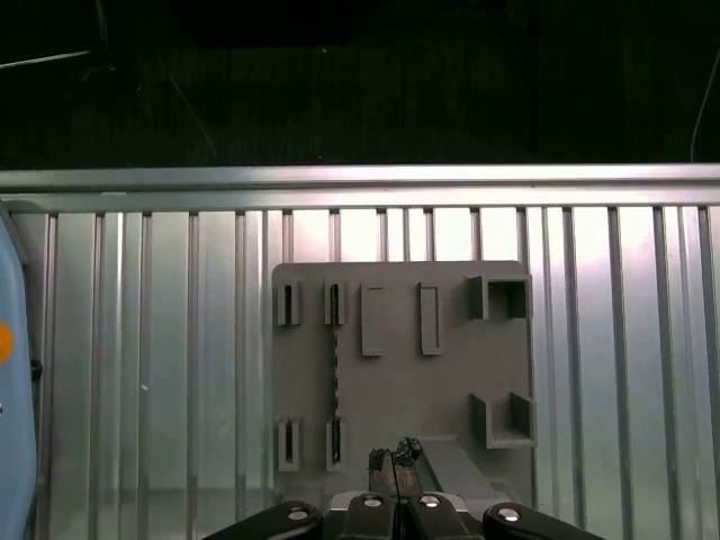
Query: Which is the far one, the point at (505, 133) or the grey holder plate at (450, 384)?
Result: the point at (505, 133)
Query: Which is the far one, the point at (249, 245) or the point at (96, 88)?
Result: the point at (96, 88)
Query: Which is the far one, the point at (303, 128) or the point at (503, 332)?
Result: the point at (303, 128)
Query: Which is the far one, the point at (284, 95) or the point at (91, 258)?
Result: the point at (284, 95)
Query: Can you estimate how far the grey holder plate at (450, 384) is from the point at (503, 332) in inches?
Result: about 2.4 in
